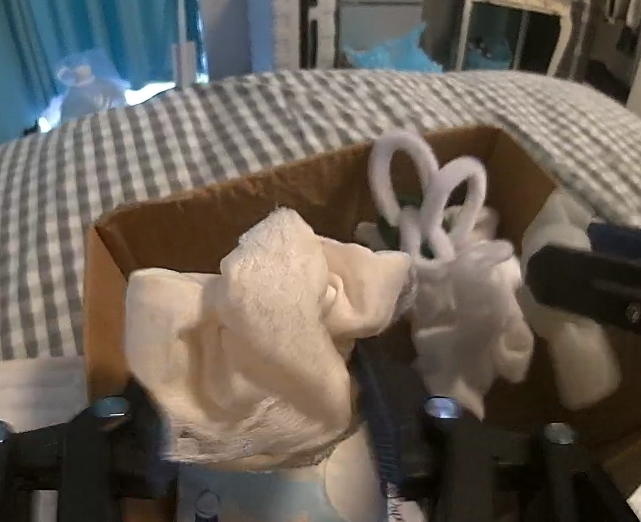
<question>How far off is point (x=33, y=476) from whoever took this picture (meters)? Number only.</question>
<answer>0.058</answer>
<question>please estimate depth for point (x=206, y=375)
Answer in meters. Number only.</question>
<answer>0.080</answer>
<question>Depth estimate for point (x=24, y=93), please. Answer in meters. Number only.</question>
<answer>1.446</answer>
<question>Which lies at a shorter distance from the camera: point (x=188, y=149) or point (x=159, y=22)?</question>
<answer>point (x=188, y=149)</answer>
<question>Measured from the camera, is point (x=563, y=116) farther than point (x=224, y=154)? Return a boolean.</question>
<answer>True</answer>
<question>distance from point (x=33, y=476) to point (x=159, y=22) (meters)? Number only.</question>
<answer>2.031</answer>
